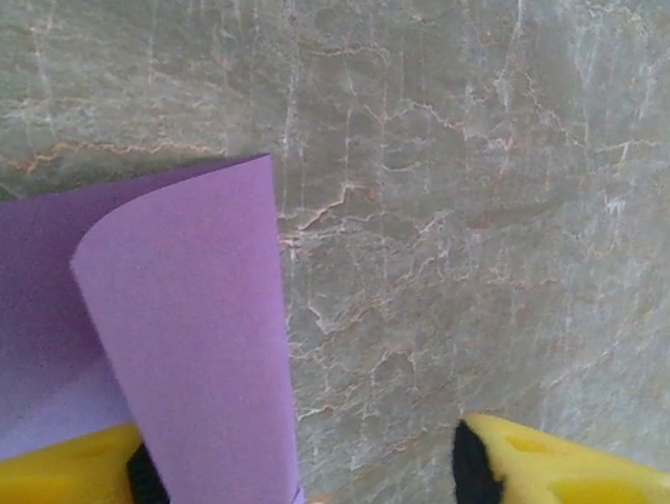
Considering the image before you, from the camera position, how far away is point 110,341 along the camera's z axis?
96 millimetres

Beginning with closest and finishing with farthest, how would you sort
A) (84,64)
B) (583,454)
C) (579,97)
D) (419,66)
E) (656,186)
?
(583,454) → (84,64) → (419,66) → (579,97) → (656,186)

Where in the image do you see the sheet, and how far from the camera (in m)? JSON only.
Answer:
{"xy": [193, 323], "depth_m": 0.114}

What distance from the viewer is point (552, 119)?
23.4 centimetres

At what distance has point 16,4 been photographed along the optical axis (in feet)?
0.290

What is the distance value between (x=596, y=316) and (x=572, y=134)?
11.8 centimetres

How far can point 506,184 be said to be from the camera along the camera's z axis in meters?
0.217

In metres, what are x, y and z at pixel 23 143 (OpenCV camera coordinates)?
(-0.054, -0.019, 0.093)

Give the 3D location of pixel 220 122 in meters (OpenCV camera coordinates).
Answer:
(-0.025, -0.028, 0.121)

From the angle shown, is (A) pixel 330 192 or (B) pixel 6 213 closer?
(B) pixel 6 213

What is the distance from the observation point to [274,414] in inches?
5.64

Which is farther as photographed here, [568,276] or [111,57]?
[568,276]

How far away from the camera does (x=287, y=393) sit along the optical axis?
0.149 metres

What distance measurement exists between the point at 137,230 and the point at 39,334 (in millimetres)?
25

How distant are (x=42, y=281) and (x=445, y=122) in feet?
0.428

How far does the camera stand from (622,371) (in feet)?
1.235

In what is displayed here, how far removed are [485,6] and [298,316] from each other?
119 mm

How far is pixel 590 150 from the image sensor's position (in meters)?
0.268
